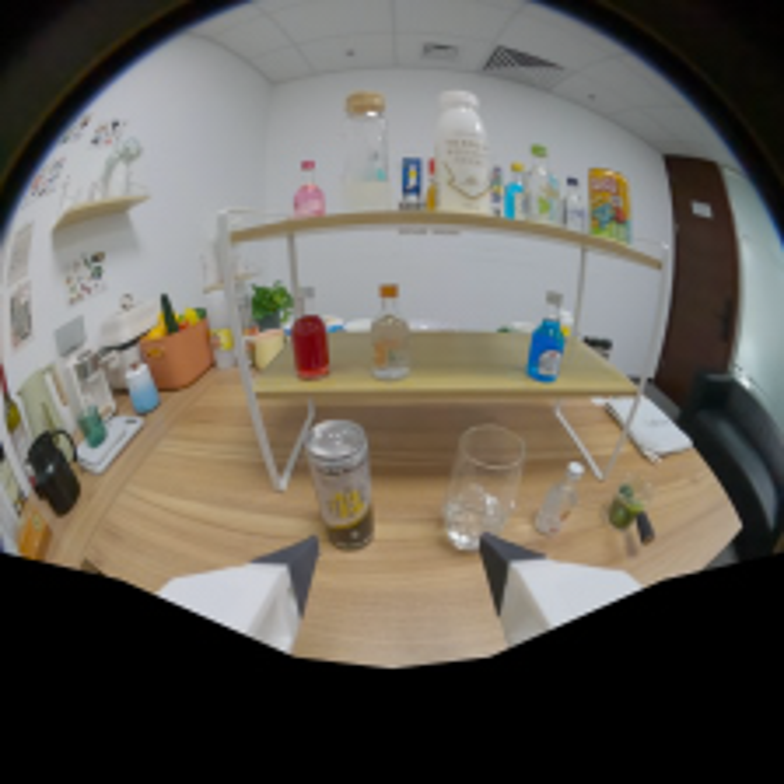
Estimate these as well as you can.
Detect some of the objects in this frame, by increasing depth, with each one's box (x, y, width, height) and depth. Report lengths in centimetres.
clear bottle with orange cap: [343, 91, 49, 123]; 19.8 cm
white bottle: [434, 91, 56, 123]; 20.1 cm
yellow snack canister: [588, 168, 46, 77]; 20.2 cm
clear plastic can: [304, 420, 70, 130]; 24.2 cm
clear drinking glass: [441, 424, 84, 126]; 24.2 cm
white bottle: [536, 462, 48, 74]; 28.4 cm
blue liquid bottle: [528, 290, 36, 92]; 29.2 cm
small clear glass bottle: [371, 284, 39, 98]; 29.5 cm
white bottle: [564, 178, 20, 53]; 29.6 cm
blue liquid bottle: [504, 161, 21, 59]; 30.0 cm
red liquid bottle: [290, 287, 39, 95]; 30.0 cm
small clear glass bottle: [294, 161, 32, 56]; 31.5 cm
two-tier wooden shelf rack: [217, 210, 451, 280]; 34.5 cm
orange basket: [140, 318, 74, 70]; 61.2 cm

